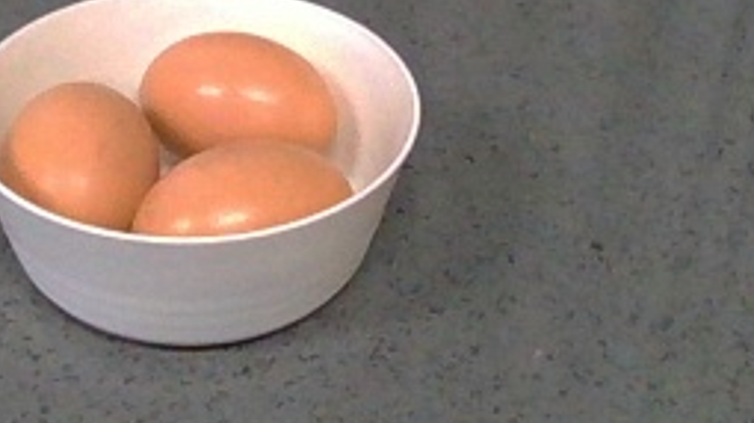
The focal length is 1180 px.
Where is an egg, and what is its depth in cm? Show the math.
Location: (240, 184)
Opposite edges: (139, 207), (336, 168)
Apparent span = sqrt((336 - 139)^2 + (207 - 168)^2) = 201 px
True span: about 4.9 cm
Depth = focal length * true span / apparent span = 1180 * 4.9 / 201 = 28.8 cm
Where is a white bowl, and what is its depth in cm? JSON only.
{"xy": [128, 285], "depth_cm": 26.9}
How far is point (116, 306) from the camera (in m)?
0.28
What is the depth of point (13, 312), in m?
0.30
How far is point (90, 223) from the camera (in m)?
0.28
